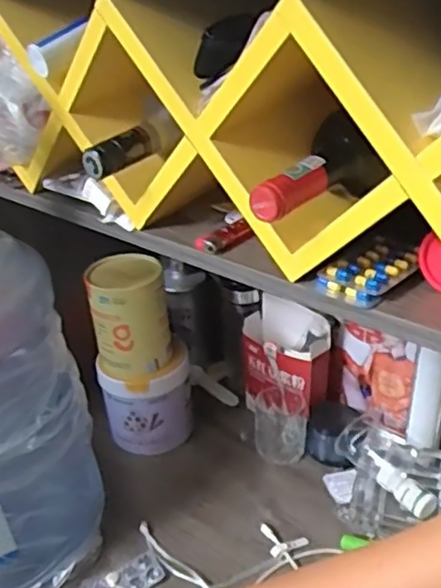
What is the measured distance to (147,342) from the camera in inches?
32.03

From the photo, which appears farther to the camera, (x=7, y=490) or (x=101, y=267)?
(x=101, y=267)

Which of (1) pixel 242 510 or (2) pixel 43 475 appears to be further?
(1) pixel 242 510

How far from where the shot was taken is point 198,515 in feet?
2.556

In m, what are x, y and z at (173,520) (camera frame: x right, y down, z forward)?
(-0.059, 0.287, 0.771)

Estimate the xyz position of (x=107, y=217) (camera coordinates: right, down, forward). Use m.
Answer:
(-0.115, -0.077, 0.643)

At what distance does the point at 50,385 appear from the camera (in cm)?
61.6

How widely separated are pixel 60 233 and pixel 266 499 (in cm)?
42.2

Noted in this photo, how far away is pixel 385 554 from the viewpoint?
0.305m

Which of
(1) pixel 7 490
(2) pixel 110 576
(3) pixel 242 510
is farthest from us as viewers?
(3) pixel 242 510

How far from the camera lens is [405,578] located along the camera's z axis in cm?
29.0

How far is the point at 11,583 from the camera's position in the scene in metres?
0.668

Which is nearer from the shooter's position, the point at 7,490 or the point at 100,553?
the point at 7,490

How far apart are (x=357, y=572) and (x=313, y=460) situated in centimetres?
56.1

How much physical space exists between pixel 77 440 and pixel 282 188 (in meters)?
0.372

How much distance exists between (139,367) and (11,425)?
25.8 cm

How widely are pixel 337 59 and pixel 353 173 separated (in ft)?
0.368

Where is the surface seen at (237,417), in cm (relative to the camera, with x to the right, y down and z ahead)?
(2.5, 18.4, 92.4)

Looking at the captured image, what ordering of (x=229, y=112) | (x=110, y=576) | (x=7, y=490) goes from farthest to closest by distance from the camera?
(x=110, y=576), (x=7, y=490), (x=229, y=112)

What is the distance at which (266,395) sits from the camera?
0.880m

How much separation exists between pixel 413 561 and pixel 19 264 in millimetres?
448

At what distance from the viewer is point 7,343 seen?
0.570 meters

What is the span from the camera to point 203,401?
95.1 centimetres
